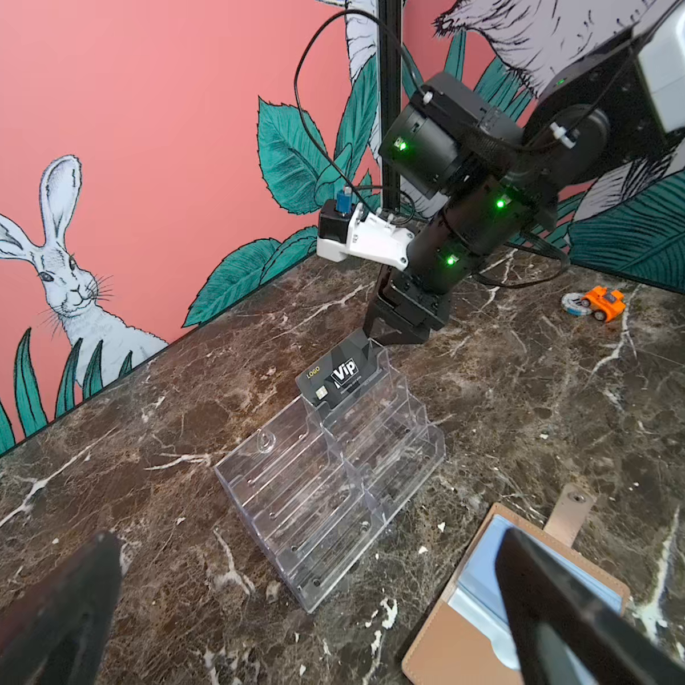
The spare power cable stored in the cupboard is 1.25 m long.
Find the depth of the card holder near [467, 640]. Tell me briefly.
Roughly 0.287 meters.

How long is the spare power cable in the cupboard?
The spare power cable is 1.25 m long.

Before grasping the card holder near [467, 640], what lateral and vertical alignment move is needed? Tell me briefly.
Approximately 0.121 meters right and 0.235 meters down.

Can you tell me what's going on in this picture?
A black robot arm reaches toward a card in a clear tiered rack on a dark marbled surface, with a tan case and a small orange toy nearby and a mural of animals and leaves behind.

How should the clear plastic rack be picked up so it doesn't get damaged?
Hold it gently by its outer edges and avoid squeezing or bending the thin plastic.

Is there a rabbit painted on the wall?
Yes, a white one.

